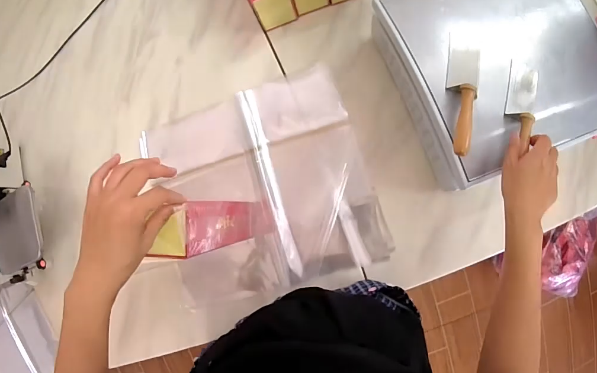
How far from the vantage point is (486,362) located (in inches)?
13.61

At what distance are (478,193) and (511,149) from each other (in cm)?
20.4

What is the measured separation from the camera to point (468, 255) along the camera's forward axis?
600 millimetres

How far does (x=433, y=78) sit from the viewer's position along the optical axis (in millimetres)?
482

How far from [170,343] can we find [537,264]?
650 millimetres

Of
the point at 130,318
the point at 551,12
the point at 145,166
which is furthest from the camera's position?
the point at 130,318

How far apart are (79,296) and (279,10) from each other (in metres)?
0.532

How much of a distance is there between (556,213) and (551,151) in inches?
9.55

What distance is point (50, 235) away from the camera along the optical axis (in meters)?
0.696

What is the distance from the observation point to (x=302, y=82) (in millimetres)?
647

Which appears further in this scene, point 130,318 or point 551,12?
point 130,318

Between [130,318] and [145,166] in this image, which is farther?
[130,318]

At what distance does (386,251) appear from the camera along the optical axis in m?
0.614

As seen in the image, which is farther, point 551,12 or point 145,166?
point 551,12

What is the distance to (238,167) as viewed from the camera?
25.16 inches

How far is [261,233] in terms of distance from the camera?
0.631 meters

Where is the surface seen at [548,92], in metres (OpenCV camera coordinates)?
(0.385, -0.160, 0.457)

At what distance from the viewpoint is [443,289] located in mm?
1260

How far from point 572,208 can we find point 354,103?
0.467 meters

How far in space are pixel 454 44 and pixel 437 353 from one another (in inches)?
47.65

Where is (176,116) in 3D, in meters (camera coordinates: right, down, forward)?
(-0.232, -0.140, 0.669)

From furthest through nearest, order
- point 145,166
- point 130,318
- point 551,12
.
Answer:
point 130,318 → point 551,12 → point 145,166

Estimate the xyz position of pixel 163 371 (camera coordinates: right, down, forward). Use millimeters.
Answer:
(-593, 804, 1381)
